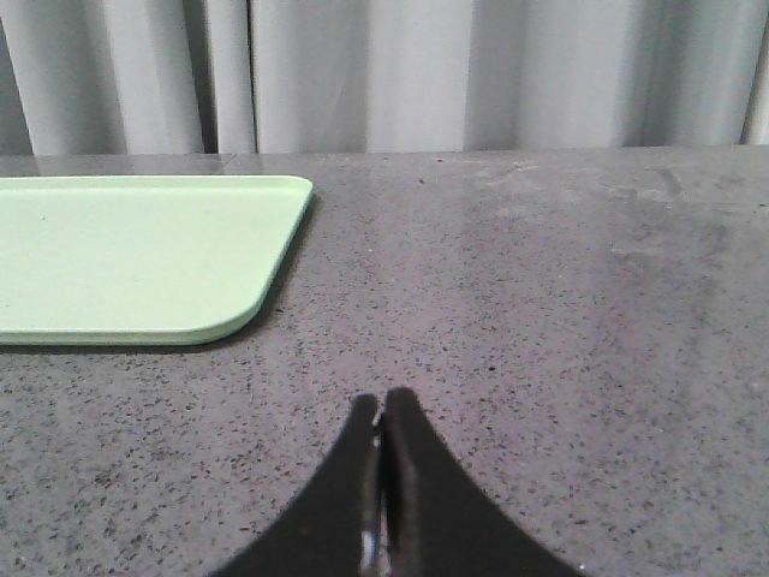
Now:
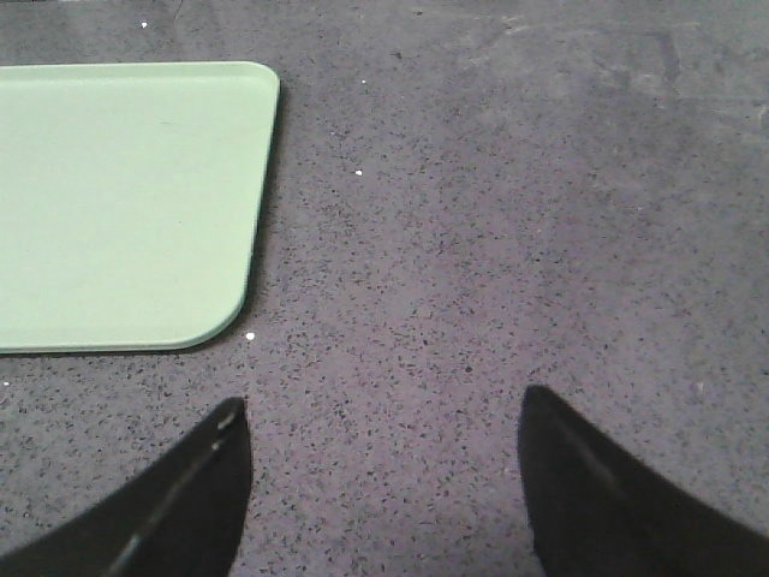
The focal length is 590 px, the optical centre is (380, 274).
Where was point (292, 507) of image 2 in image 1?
[286, 473]
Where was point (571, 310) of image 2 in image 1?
[600, 329]
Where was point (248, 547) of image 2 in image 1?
[229, 507]
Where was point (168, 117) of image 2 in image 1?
[209, 209]
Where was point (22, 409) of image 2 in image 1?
[7, 390]
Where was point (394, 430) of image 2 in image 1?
hidden
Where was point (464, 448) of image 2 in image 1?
[489, 429]
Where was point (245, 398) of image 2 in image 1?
[247, 386]
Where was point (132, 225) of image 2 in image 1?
[159, 268]
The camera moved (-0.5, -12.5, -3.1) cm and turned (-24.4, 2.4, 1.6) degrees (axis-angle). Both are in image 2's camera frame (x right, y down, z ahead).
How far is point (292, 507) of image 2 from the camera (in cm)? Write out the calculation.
In image 1: (286, 473)
Lens distortion: small
Without the rotation = (286, 473) rotated by (24.4, -2.4, -1.6) degrees = (267, 218)
Shift in y = 218 - 507 = -289 px
Pixels from centre = 218 - 274 = -56 px
Depth = (focal length · move down - pixels from centre · move ahead) / shift = (590 · (-12.5) - (-56) · (-3.1)) / (-289) = (-7375 - 173.6) / (-289) = -7548.6 / (-289) = 26.1 cm
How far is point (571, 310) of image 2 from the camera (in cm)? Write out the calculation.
In image 1: (600, 329)
Lens distortion: small
Without the rotation = (600, 329) rotated by (24.4, -2.4, -1.6) degrees = (581, 65)
Shift in y = 65 - 310 = -245 px
Pixels from centre = 65 - 274 = -209 px
Depth = (focal length · move down - pixels from centre · move ahead) / shift = (590 · (-12.5) - (-209) · (-3.1)) / (-245) = (-7375 - 647.9) / (-245) = -8022.9 / (-245) = 32.7 cm
